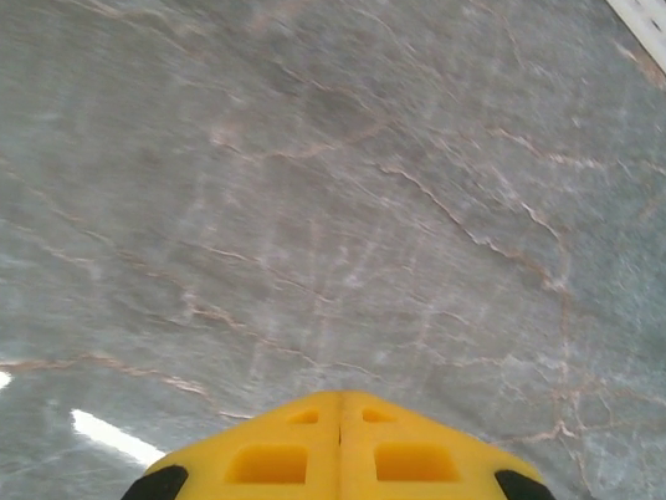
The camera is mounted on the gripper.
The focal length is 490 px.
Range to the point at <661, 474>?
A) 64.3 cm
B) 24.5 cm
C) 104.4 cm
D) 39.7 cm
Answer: B) 24.5 cm
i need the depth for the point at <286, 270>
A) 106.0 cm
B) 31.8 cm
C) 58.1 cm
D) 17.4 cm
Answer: D) 17.4 cm
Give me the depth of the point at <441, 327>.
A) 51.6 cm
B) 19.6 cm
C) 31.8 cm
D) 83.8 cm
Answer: B) 19.6 cm
